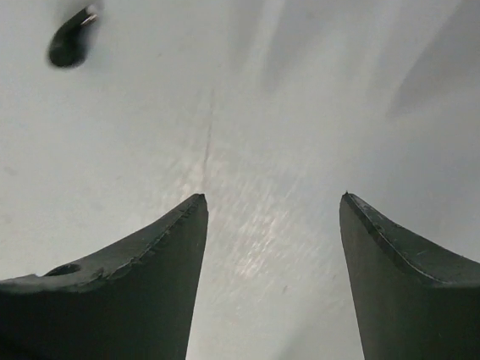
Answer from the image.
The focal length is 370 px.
(1) How far away along the pointing direction is the tiny black stemmed earbud from the gripper fingertips (centimeters)?
Solution: Something like 4.7cm.
(2) So if I just push forward from here, do I pass within 4cm of the tiny black stemmed earbud?
Solution: no
